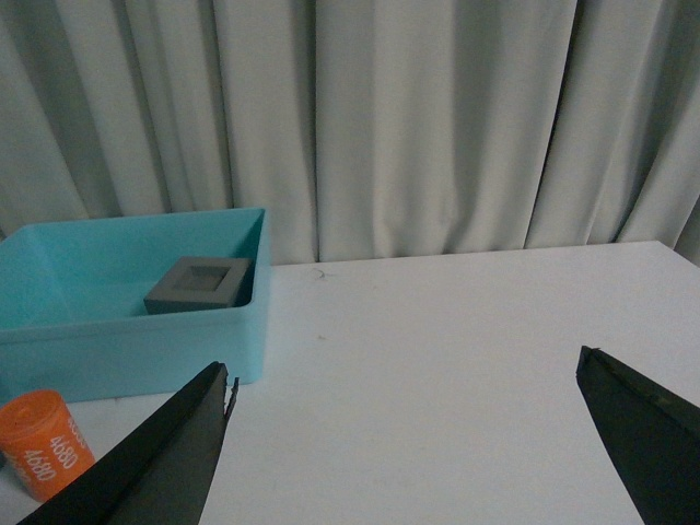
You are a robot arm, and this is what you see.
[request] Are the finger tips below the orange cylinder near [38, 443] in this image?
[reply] No.
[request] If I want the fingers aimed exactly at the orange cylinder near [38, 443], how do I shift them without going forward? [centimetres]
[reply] Left by 23.5cm, down by 19.8cm.
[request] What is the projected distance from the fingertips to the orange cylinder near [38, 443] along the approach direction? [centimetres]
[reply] Approximately 13.1cm.
